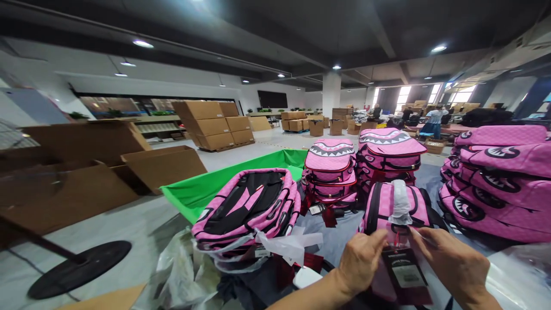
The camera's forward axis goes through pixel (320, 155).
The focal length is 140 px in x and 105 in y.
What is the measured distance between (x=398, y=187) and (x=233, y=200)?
2.388 ft

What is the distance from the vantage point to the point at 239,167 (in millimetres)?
2258

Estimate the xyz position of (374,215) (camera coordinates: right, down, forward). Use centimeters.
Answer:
(14.0, 20.5, 34.9)

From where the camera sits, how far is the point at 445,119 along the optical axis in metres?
4.11

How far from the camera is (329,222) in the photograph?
725mm

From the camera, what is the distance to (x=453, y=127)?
440.8 cm

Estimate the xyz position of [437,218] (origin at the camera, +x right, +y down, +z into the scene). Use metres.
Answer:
(0.275, 0.198, 0.319)

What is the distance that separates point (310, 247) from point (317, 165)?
1.751ft

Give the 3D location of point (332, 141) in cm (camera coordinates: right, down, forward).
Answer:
(9.5, -15.1, 106.6)

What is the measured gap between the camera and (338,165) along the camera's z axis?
0.84m

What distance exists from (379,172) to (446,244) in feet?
1.78

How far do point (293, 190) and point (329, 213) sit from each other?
0.26m

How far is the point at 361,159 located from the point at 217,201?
2.954ft

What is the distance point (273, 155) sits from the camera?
102.39 inches

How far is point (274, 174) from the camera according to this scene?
2.692ft

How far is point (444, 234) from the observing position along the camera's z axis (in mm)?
253

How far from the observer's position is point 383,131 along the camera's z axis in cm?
97.1

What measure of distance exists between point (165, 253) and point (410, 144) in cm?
205.6
